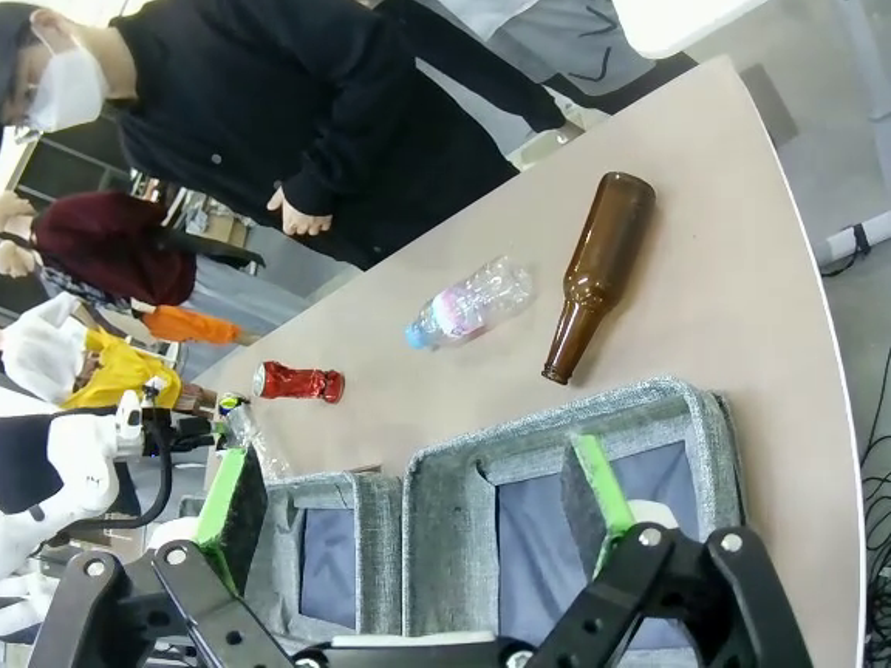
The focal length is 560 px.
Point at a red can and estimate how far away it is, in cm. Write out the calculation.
Pixel: (277, 381)
Edges: (254, 379), (344, 385)
Apparent size = sqrt((344 - 254)^2 + (385 - 379)^2) = 90 px
Actual size: about 13.3 cm
Distance from the camera = focal length * actual size / apparent size = 560 * 13.3 / 90 = 82.8 cm
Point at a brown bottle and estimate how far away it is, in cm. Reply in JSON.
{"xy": [607, 249], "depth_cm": 47.0}
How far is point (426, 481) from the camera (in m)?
0.517
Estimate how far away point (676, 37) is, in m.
0.520
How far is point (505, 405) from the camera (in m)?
0.564
